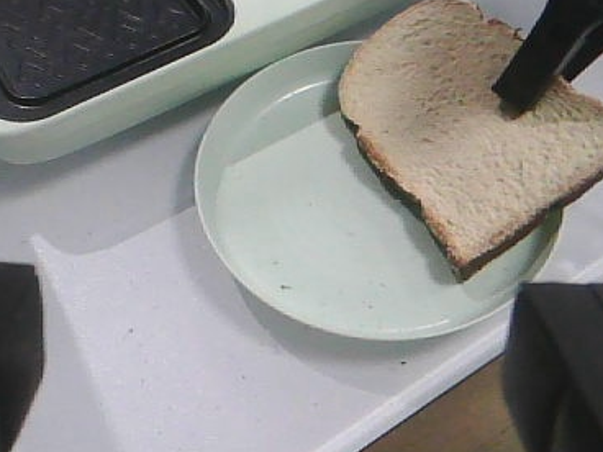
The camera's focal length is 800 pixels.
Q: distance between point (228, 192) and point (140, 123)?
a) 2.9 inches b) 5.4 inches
a
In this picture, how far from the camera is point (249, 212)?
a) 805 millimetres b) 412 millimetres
b
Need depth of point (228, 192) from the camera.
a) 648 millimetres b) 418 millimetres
b
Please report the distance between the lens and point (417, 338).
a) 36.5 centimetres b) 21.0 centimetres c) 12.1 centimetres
a
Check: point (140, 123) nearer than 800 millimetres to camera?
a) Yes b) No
a
